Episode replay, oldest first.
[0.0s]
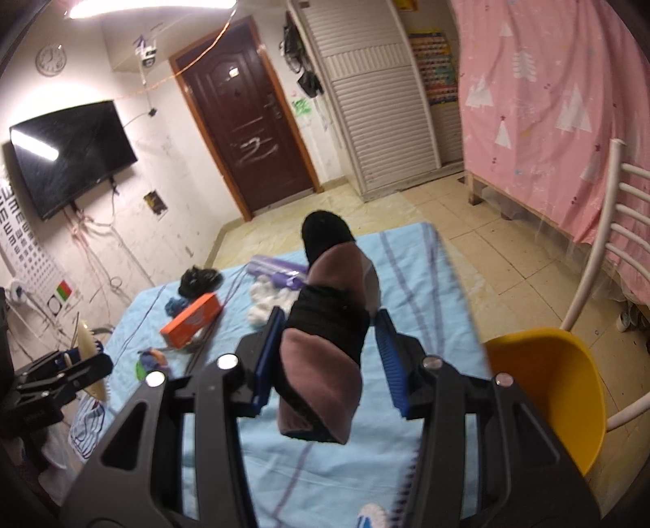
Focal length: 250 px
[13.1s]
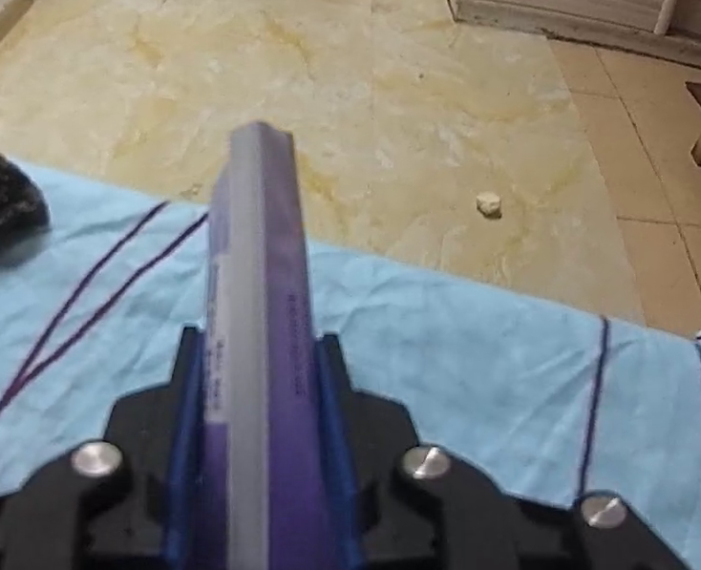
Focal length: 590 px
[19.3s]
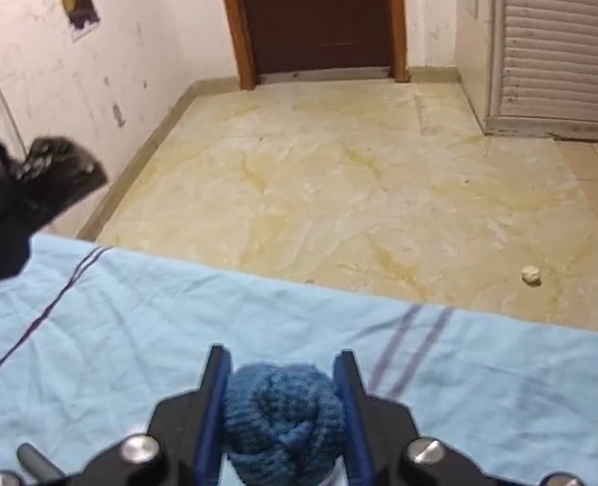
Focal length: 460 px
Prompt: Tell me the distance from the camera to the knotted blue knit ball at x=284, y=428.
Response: 9.5 centimetres

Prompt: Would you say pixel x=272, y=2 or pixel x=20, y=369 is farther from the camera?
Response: pixel x=272, y=2

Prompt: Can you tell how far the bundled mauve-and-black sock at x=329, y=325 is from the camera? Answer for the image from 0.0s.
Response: 9.5 centimetres

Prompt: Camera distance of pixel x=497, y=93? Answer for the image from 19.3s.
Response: 168.8 centimetres

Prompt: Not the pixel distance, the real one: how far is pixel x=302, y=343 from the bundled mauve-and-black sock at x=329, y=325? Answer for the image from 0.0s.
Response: 1.3 centimetres

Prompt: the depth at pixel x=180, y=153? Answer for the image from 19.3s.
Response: 200.7 centimetres

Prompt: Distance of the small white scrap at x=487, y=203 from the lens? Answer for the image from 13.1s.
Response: 128.0 centimetres

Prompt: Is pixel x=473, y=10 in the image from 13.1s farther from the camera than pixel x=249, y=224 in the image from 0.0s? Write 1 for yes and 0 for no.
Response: 0

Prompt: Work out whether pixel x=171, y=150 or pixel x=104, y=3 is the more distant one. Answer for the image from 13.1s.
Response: pixel x=104, y=3

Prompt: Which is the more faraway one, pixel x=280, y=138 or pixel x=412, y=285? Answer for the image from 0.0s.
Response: pixel x=280, y=138

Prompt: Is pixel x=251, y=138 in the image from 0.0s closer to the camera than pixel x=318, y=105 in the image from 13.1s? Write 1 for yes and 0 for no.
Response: 0

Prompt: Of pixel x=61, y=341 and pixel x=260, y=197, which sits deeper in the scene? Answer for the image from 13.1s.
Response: pixel x=61, y=341

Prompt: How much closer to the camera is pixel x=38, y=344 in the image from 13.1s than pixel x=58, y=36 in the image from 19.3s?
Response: 115.5 centimetres

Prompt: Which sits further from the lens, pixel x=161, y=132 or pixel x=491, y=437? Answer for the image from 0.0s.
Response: pixel x=161, y=132

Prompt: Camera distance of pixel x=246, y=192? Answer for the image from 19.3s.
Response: 169.6 centimetres

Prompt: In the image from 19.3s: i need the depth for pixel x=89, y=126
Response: 154.9 centimetres

